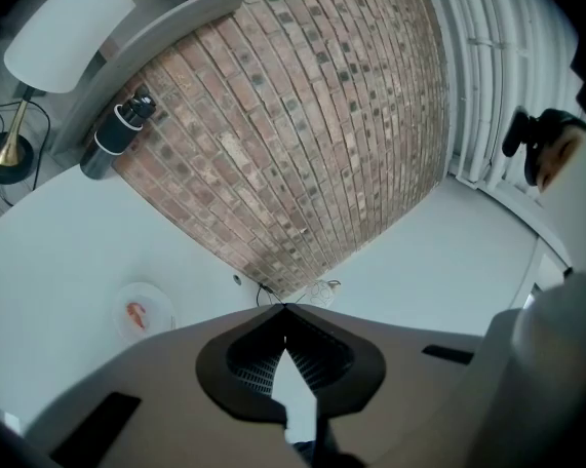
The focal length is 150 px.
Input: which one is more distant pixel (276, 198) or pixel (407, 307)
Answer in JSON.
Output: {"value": "pixel (407, 307)"}
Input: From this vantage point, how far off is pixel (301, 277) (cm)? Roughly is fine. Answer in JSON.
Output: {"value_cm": 105}
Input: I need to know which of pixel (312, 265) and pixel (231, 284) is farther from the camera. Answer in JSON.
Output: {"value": "pixel (312, 265)"}
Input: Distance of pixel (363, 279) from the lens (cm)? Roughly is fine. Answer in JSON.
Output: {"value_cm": 103}
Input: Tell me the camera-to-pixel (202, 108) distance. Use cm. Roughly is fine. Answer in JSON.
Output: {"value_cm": 32}
